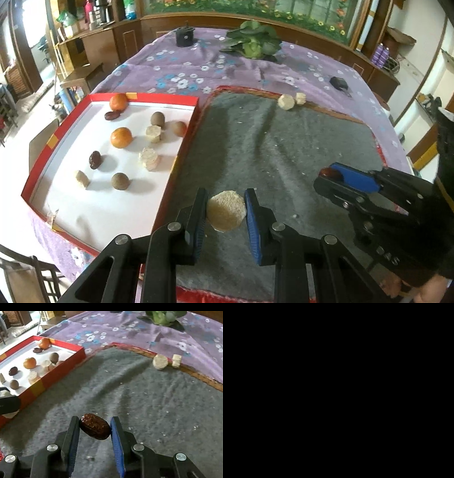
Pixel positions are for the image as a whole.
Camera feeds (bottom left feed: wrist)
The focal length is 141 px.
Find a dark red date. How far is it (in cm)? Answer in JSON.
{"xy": [95, 426], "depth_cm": 11.1}
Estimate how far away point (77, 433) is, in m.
0.100
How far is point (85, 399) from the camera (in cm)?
23.6
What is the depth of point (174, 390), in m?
0.215
